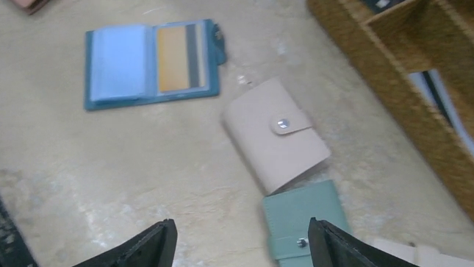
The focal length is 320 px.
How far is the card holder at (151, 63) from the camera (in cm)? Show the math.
Actual span ≈ 16.8 cm
Edge pixels: (85, 70), (225, 54)
Span in the image = √((225 − 85)² + (70 − 54)²) = 141 px
Depth = focal length × actual span / span in the image = 320 × 16.8 / 141 = 38.1 cm
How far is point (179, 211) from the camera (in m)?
0.336
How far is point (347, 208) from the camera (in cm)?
33.0
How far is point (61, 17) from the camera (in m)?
0.410
